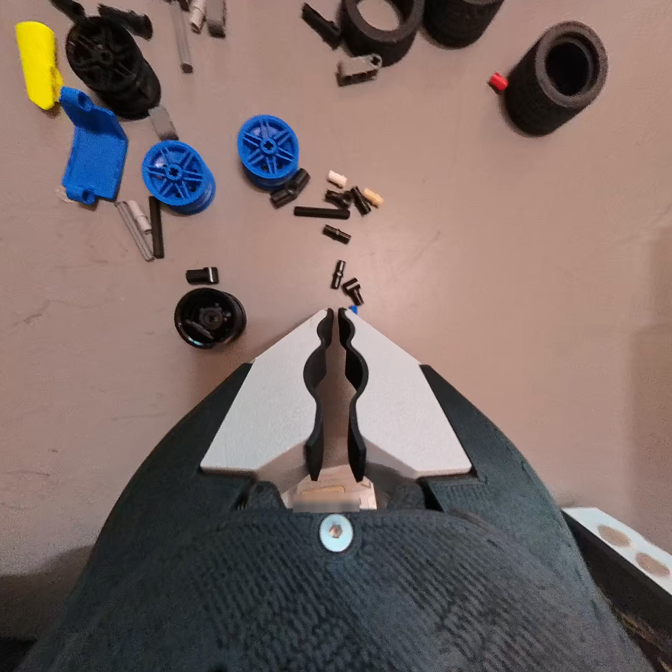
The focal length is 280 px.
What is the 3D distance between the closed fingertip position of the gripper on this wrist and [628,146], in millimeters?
211

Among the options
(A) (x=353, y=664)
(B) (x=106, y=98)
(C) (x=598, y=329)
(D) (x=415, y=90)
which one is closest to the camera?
(A) (x=353, y=664)

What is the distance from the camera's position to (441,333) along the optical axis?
17.4 cm

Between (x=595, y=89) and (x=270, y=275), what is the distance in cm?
19.7

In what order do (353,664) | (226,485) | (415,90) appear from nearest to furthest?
(353,664), (226,485), (415,90)

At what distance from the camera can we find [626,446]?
0.630ft

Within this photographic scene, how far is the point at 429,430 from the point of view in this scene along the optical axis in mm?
72

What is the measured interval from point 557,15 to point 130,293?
0.294 metres

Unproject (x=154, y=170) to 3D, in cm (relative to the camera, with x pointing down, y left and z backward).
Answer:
(-8.3, 9.1, -14.1)

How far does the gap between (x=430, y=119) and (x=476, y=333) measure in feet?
0.422

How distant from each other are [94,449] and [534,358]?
0.269 m

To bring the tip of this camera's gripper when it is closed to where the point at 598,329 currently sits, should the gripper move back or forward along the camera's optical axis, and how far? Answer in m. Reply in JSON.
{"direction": "forward", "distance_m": 0.031}

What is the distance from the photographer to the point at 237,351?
0.535ft

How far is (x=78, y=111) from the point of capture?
0.134 m

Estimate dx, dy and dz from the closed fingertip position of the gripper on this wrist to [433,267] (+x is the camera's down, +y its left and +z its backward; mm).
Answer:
(-27, -59, -18)

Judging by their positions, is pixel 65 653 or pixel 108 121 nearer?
pixel 65 653

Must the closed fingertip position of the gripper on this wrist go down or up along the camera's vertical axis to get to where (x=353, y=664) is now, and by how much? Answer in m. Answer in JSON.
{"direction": "down", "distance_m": 0.057}

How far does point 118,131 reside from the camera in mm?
141

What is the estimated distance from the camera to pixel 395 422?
0.244 ft

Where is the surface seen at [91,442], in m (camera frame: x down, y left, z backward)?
(0.060, 0.137, -0.158)

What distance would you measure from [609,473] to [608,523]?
3.7 cm

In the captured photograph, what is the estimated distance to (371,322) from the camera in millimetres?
170

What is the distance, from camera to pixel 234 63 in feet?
0.495

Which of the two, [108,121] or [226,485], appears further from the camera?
[108,121]

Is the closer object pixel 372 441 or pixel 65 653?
pixel 65 653

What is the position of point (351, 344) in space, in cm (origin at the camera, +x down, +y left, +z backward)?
(0.3, -0.6, -10.4)

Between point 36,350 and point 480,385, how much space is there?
0.838ft
